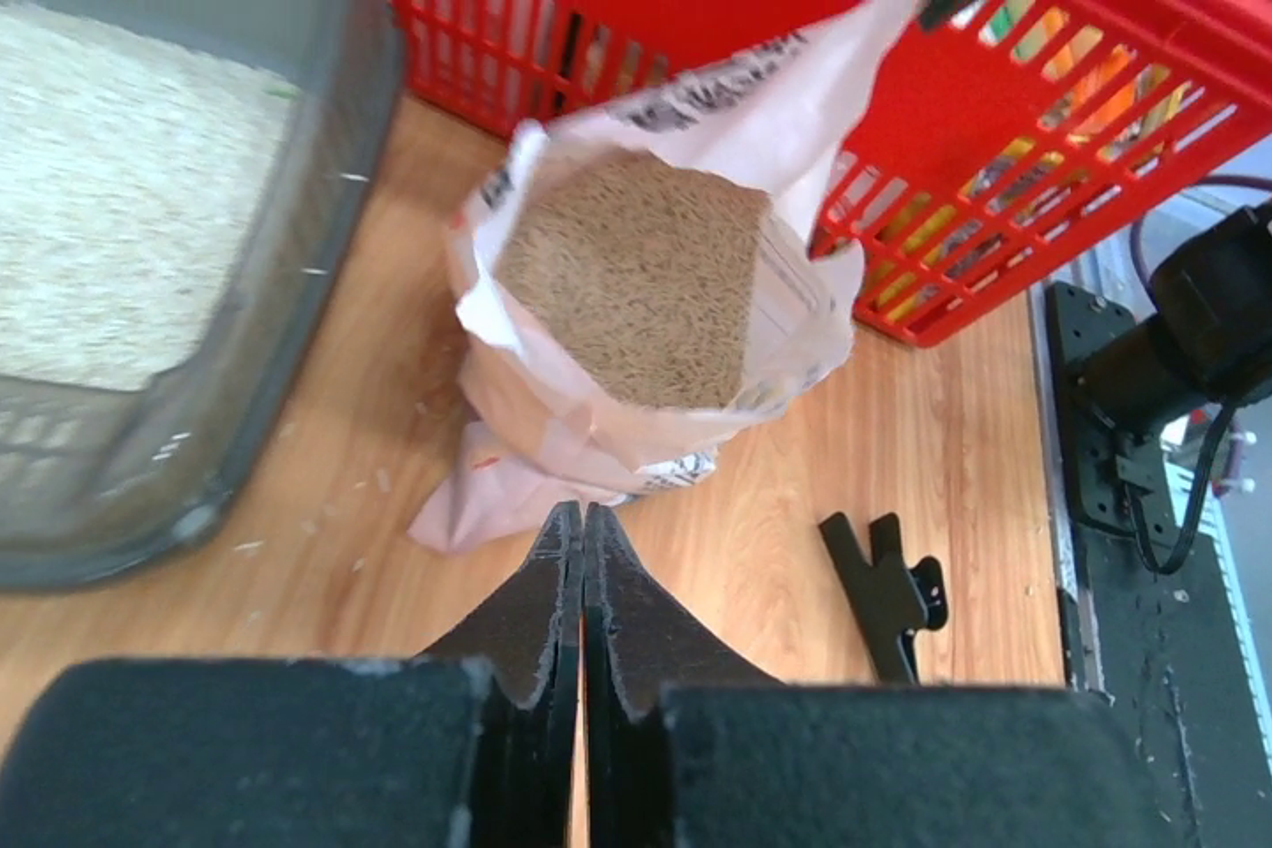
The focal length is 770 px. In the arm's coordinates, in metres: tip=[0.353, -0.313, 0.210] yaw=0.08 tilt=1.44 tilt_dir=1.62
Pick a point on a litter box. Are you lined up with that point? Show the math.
Litter box: at (16, 481)
Where the gripper would land if lowered vertically: (480, 715)
Offset right in the picture: about -0.162 m
Offset up in the picture: about 0.048 m
Picture right, in the arm's axes = (cos(yaw), sin(yaw)) = (cos(0.08), sin(0.08)) = (0.997, 0.080)
Picture up, in the arm's axes = (-sin(yaw), cos(yaw)) = (-0.080, 0.997)
Move = offset right * picture right + offset up * picture up = -0.162 * (0.997, 0.080) + 0.048 * (-0.080, 0.997) = (-0.165, 0.035) m
Goal = tip + move = (0.353, -0.313) + (-0.165, 0.035) = (0.188, -0.278) m
Distance to move = sqrt((-0.165)^2 + 0.035^2) = 0.169 m
Lined up (within 0.02 m)? 0.169 >= 0.02, so no
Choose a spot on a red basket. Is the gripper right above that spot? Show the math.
Red basket: at (1113, 124)
Where the gripper would land if lowered vertically: (480, 715)
Offset right in the picture: about 0.235 m
Offset up in the picture: about 0.218 m
Picture right, in the arm's axes = (cos(yaw), sin(yaw)) = (cos(0.08), sin(0.08)) = (0.997, 0.080)
Picture up, in the arm's axes = (-sin(yaw), cos(yaw)) = (-0.080, 0.997)
Move = offset right * picture right + offset up * picture up = 0.235 * (0.997, 0.080) + 0.218 * (-0.080, 0.997) = (0.217, 0.236) m
Goal = tip + move = (0.353, -0.313) + (0.217, 0.236) = (0.570, -0.077) m
Distance to move = sqrt(0.217^2 + 0.236^2) = 0.321 m
Lined up (within 0.02 m)? 0.321 >= 0.02, so no
